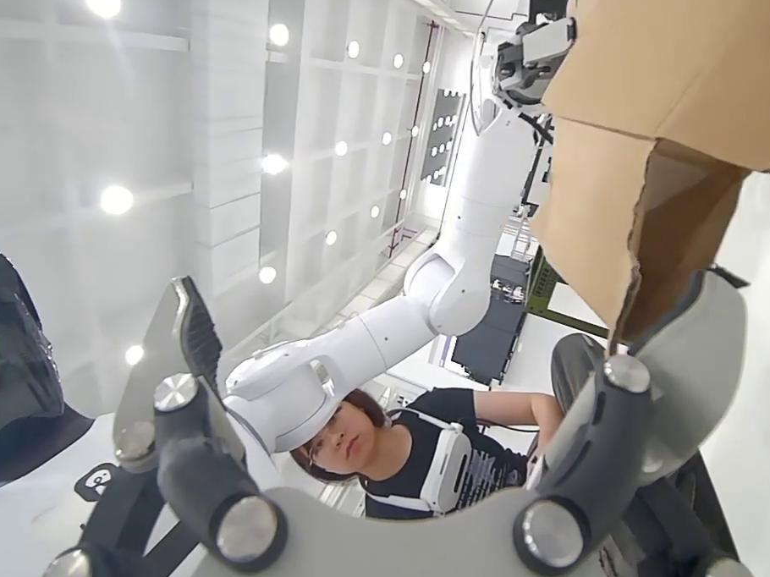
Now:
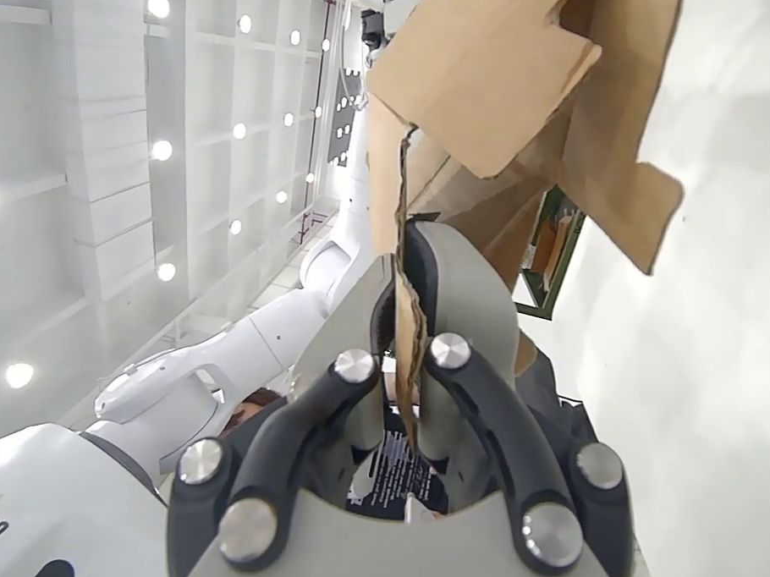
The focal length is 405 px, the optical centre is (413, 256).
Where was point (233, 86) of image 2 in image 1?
[337, 107]
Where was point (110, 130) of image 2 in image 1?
[232, 145]
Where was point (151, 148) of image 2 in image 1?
[263, 162]
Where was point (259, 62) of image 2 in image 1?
[363, 84]
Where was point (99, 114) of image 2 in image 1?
[224, 130]
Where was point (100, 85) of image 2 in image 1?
[226, 105]
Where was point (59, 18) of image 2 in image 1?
[197, 46]
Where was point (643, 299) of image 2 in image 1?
out of view
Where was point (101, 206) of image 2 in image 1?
[220, 211]
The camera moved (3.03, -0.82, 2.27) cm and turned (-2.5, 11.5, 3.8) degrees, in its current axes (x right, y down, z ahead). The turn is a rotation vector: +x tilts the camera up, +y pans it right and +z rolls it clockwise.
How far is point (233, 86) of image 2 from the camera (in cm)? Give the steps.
Match in image 1: (337, 107)
Lens distortion: small
With the camera's turn undone = (337, 107) rotated by (2.5, -11.5, -3.8) degrees = (235, 85)
Shift in x = 235 − 233 = 2 px, too small to triangulate
Depth ≈ 477.4 cm
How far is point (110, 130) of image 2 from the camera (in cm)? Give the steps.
Match in image 1: (232, 145)
Lens distortion: small
With the camera's turn undone = (232, 145) rotated by (2.5, -11.5, -3.8) degrees = (111, 127)
Shift in y = 127 − 130 = -3 px, too small to triangulate
Depth ≈ 347.3 cm
